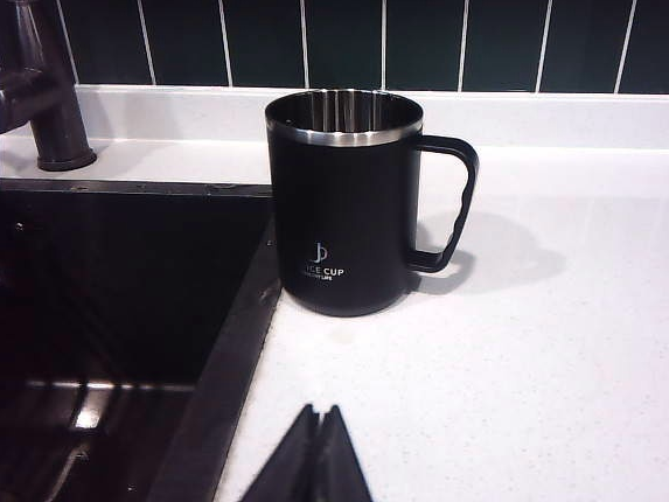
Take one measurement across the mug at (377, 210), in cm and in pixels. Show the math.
Real size ≈ 12.7 cm
Opposite edges: (368, 91), (386, 307)
Size in the image = √((386 - 368)² + (307 - 91)²) = 217 px
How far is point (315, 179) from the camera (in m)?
0.26
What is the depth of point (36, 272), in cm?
46.7
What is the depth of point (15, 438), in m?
0.46
